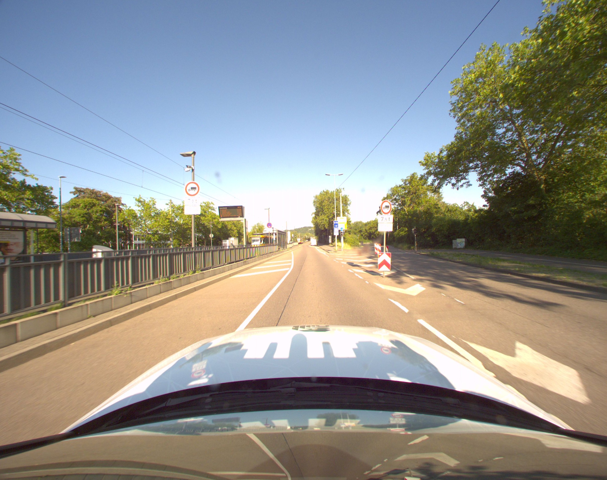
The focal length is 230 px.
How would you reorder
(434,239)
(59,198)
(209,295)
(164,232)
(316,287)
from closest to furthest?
(209,295), (316,287), (59,198), (434,239), (164,232)

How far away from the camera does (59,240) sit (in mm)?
32961

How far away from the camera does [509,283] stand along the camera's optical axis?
801cm

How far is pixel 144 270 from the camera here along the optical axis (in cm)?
602

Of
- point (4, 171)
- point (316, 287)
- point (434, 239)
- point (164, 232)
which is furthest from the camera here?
point (164, 232)

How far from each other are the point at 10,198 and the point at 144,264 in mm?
27135

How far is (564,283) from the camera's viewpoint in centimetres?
745

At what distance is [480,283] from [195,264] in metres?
10.6

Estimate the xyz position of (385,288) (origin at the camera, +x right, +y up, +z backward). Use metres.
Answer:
(2.61, -1.66, -7.68)

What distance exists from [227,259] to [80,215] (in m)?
37.4

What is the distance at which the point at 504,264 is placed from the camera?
12.5 metres

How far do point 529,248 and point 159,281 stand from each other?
25.5 m

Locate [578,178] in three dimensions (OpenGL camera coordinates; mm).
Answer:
(19055, 4149, -15997)

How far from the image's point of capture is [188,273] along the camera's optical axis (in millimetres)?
8118

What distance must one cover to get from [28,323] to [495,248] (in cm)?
3031

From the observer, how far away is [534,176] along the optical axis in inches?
664

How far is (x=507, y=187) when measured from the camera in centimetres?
1857

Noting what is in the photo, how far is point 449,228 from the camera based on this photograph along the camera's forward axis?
113 ft

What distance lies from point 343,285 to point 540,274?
7.97 m

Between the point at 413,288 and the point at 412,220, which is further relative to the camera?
the point at 412,220

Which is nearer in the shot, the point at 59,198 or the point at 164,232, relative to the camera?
the point at 59,198

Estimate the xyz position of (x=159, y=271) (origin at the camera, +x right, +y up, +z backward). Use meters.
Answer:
(-4.26, -0.95, -6.54)

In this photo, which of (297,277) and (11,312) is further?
(297,277)
